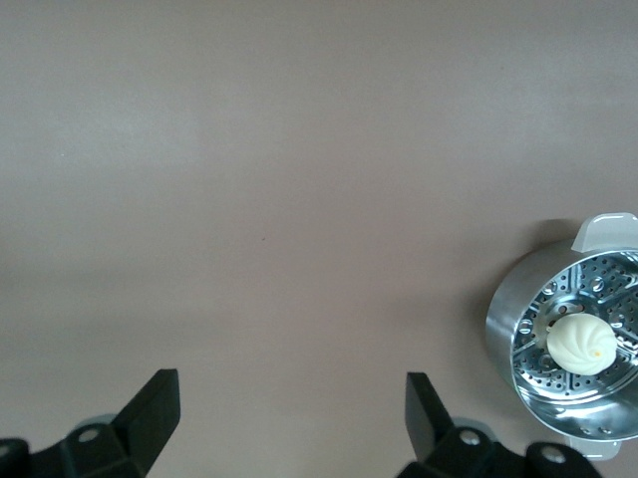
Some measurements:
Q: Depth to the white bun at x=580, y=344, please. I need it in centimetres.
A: Approximately 47.4 cm
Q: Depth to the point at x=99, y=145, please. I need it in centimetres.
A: Approximately 48.9 cm
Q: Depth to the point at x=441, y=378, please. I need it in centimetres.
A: Approximately 53.7 cm
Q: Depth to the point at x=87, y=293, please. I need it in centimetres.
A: Approximately 52.5 cm
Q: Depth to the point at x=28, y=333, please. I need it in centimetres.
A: Approximately 53.8 cm
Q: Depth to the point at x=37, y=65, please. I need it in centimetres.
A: Approximately 47.3 cm
